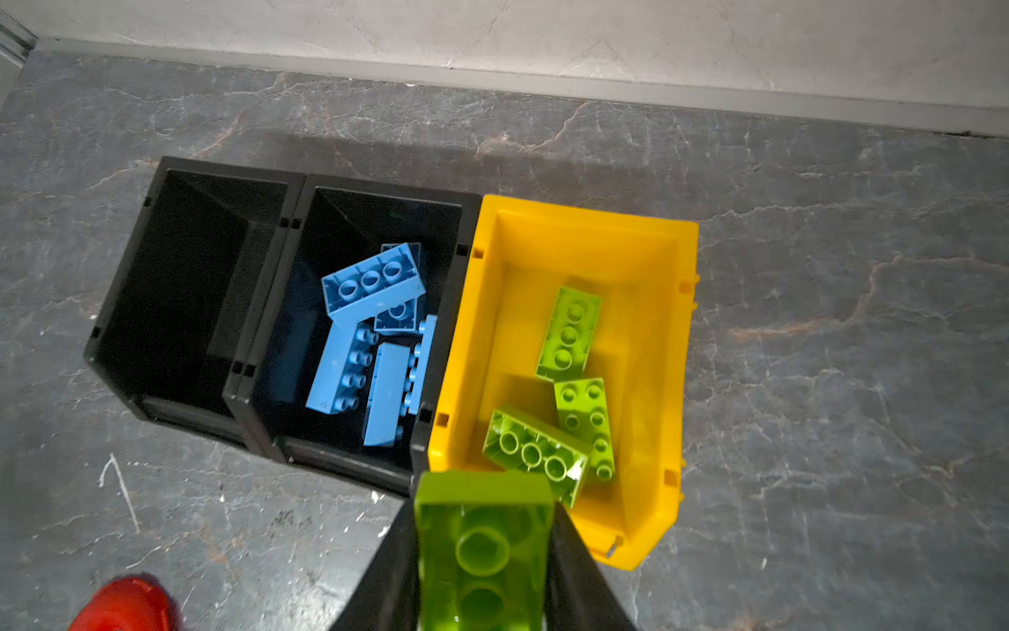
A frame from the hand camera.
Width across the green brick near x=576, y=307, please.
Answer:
32 mm
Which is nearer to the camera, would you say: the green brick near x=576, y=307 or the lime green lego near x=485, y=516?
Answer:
the lime green lego
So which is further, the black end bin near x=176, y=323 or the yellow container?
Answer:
the black end bin
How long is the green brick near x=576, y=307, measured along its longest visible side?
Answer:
62 mm
